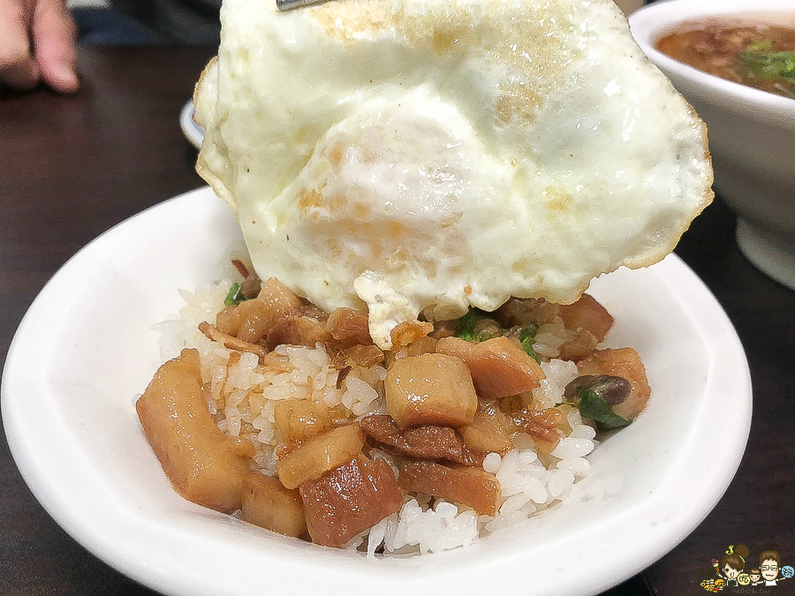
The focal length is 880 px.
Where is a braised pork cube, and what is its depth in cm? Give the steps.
Position in the image: (192, 436)
Edge pixels: (160, 367), (227, 510)
Apparent span = √((227 − 160)² + (510 − 367)²) = 158 px
Real span ≈ 2.9 cm
Distance from the camera = focal length × real span / apparent span = 880 × 2.9 / 158 = 16.2 cm
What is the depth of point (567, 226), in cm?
16.1
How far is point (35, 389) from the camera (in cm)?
15.9
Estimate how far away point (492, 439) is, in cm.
16.1
